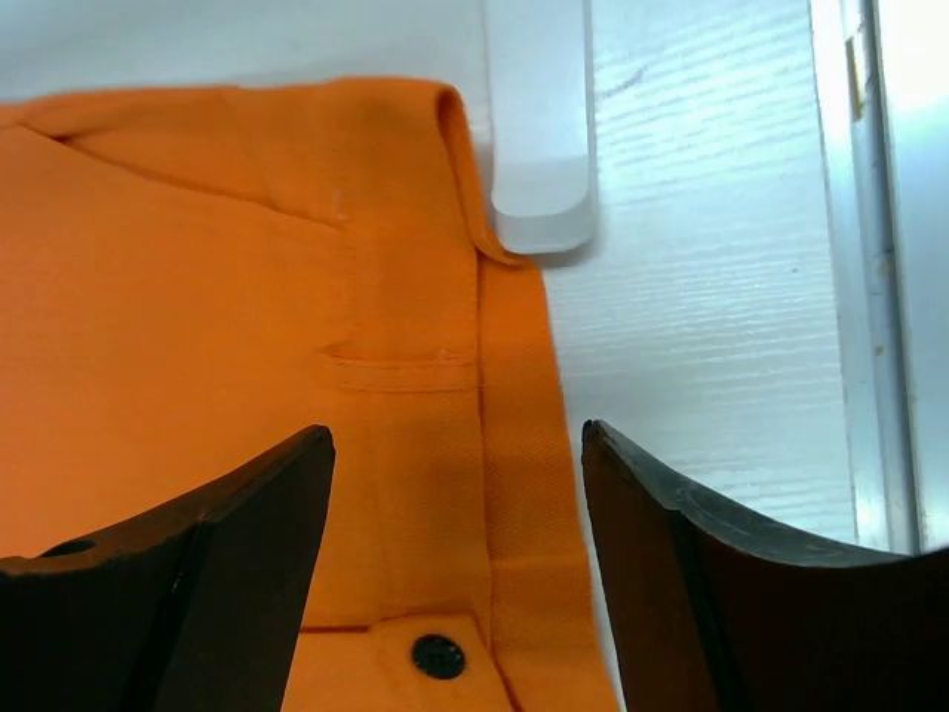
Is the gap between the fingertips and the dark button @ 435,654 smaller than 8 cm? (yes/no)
no
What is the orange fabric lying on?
A whitish, flat surface
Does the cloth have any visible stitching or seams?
Yes, seams can be seen running along the cloth.
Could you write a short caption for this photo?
Two dark gripper fingers hover over an orange garment laid on a pale surface.
